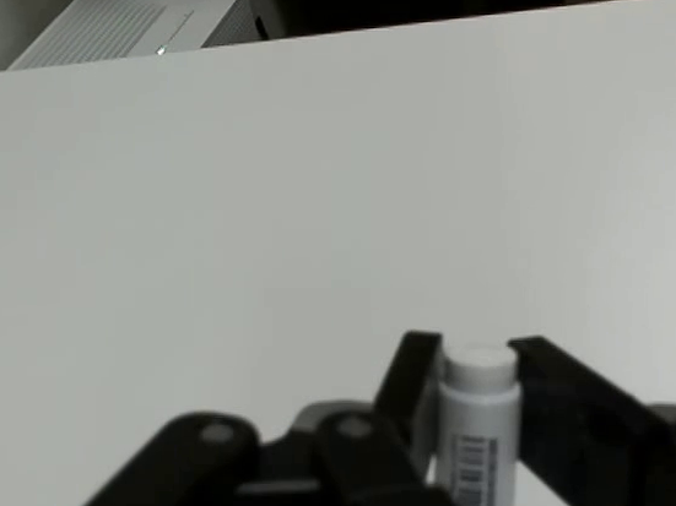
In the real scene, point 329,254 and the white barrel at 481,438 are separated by 0.31 m, point to point.
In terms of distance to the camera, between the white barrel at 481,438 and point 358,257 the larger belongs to point 358,257.
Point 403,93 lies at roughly 0.54 m from the camera.
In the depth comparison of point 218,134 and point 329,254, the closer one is point 329,254.
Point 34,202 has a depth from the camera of 0.53 m.
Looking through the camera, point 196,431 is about 0.12 m away.
